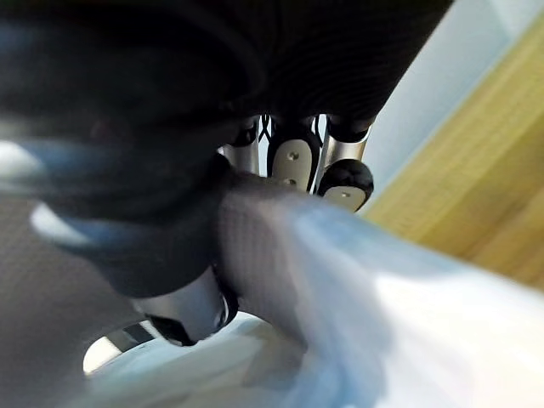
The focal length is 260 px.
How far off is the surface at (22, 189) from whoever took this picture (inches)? 1.8 inches
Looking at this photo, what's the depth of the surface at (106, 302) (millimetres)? 63 millimetres
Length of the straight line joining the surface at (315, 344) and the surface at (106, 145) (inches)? 2.8 inches
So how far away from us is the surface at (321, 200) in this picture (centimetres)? 7.6 centimetres
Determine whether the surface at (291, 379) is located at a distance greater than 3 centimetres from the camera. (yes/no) Yes
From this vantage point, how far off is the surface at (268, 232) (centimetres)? 7.0 centimetres
